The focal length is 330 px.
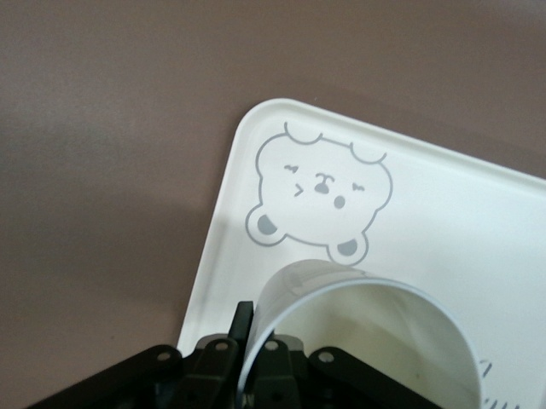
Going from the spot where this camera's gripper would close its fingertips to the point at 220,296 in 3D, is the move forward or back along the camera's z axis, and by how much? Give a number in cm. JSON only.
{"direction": "forward", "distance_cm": 7.8}

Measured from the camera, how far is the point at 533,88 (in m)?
0.25

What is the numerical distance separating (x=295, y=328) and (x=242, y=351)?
62 millimetres

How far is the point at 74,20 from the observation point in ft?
0.73

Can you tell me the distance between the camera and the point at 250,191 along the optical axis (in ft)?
0.78

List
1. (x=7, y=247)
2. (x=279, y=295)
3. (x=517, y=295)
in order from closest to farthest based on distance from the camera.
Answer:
(x=279, y=295) < (x=7, y=247) < (x=517, y=295)

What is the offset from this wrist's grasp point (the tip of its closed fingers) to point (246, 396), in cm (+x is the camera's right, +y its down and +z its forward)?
(0.1, -0.1, -5.7)

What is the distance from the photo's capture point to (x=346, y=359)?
110 millimetres

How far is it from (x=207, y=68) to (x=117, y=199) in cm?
11.3

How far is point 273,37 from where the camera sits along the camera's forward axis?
0.23 m

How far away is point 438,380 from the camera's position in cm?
14.5

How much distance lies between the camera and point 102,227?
0.23 m

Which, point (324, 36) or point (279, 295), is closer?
point (279, 295)

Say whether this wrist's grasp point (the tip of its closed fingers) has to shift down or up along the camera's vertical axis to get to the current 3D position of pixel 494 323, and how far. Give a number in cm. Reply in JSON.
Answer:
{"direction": "down", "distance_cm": 3.0}

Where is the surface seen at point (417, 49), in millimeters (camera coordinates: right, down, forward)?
(104, -117, 242)

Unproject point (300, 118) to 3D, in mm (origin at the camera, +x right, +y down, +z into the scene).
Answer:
(18, -64, 235)

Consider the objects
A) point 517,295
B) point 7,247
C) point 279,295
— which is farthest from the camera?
point 517,295

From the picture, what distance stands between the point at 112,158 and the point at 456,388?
24.0cm

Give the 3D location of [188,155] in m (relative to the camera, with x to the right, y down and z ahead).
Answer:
(-0.062, -0.038, 0.236)

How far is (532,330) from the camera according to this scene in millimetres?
265

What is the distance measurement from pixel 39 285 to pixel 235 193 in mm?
156

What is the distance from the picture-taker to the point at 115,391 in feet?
0.32

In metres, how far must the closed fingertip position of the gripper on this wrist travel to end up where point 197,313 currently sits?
0.09

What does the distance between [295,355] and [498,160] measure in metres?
0.23

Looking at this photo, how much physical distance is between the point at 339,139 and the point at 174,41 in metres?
0.14

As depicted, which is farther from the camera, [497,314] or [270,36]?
[497,314]

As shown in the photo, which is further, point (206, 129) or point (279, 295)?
point (206, 129)
